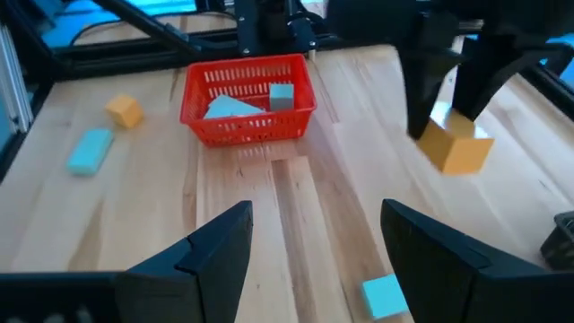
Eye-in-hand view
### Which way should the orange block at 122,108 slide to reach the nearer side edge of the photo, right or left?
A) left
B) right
A

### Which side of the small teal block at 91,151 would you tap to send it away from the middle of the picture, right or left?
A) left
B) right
B

